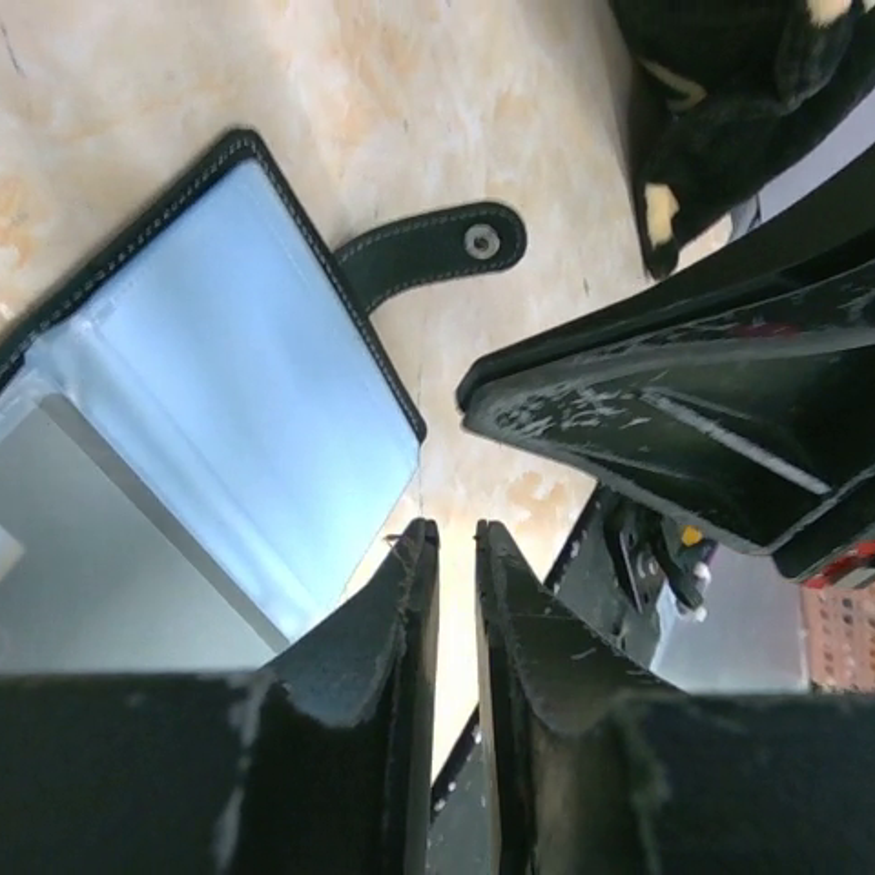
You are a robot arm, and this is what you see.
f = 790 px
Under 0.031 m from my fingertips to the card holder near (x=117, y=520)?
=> no
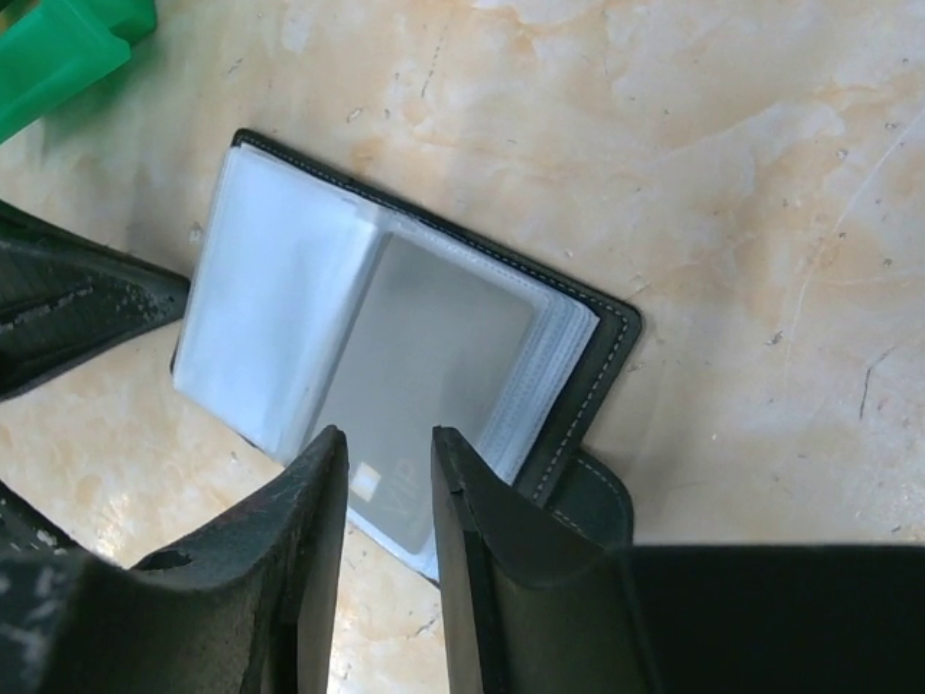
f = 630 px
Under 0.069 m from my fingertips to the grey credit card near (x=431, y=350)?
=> yes
